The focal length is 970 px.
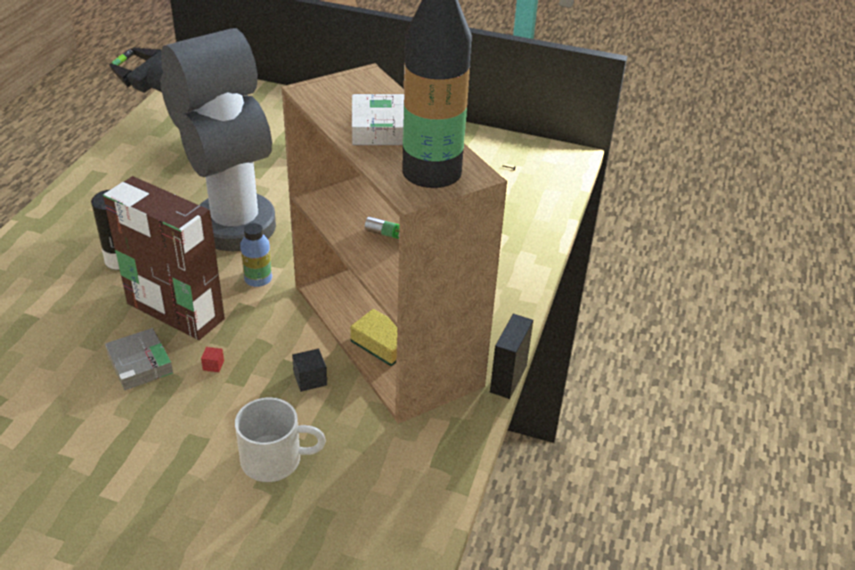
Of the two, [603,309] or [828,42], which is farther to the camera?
[828,42]

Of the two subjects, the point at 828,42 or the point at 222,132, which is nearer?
the point at 222,132

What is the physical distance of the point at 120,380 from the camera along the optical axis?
1.43 m

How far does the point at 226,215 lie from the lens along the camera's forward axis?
1.67 meters

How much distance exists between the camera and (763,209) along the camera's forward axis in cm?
341.1

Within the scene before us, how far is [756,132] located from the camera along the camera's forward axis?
3.81 metres

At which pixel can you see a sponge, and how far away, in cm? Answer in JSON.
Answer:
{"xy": [376, 336], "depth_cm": 147.4}

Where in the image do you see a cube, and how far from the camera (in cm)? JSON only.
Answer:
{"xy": [212, 359], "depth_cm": 144.8}

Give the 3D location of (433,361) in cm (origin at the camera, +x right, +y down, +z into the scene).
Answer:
(0.8, 10.6, 135.5)

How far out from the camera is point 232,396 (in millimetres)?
1427

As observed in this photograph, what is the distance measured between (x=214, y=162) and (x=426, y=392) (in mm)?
519

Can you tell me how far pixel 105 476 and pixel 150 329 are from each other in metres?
0.27

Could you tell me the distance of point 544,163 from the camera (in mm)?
1929

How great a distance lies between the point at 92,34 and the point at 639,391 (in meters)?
2.90

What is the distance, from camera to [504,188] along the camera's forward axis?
1.22 meters

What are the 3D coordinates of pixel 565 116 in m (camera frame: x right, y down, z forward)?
(0.278, -0.340, 1.955)

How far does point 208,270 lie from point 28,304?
33.3 centimetres

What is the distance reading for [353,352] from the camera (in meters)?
1.49

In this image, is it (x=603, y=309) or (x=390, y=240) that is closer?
(x=390, y=240)
